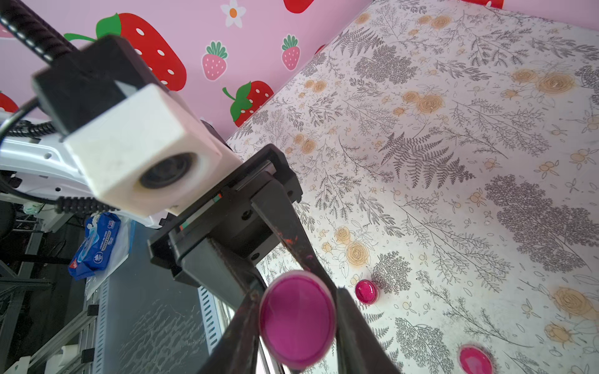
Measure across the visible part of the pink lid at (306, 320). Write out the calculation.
Actual size ≈ 3.0 cm
Edges: (259, 320), (335, 320)
Apparent size = 335 - 259 = 76 px
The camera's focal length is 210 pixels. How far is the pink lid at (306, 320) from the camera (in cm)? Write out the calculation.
Depth = focal length · actual size / apparent size = 210 · 3.0 / 76 = 8.3 cm
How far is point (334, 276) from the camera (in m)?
0.377
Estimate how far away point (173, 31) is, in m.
0.510
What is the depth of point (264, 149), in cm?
14.4
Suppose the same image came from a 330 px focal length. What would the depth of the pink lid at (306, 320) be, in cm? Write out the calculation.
Depth = focal length · actual size / apparent size = 330 · 3.0 / 76 = 13.0 cm
